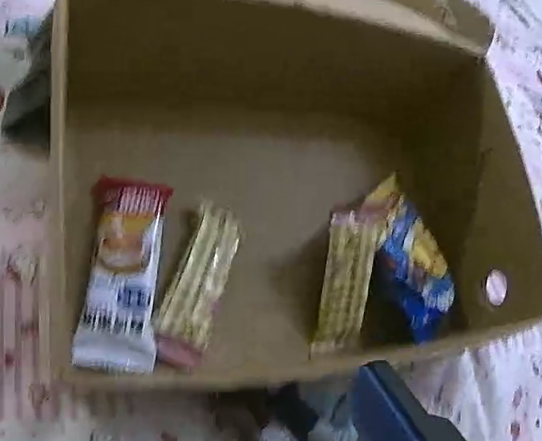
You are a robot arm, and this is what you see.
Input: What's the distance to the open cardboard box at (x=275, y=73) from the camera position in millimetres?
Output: 306mm
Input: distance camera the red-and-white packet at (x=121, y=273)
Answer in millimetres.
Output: 250mm
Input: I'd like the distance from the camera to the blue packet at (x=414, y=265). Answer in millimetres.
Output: 307mm
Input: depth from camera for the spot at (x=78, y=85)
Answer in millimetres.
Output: 272mm
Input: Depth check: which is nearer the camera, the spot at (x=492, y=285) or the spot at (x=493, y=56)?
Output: The spot at (x=492, y=285)
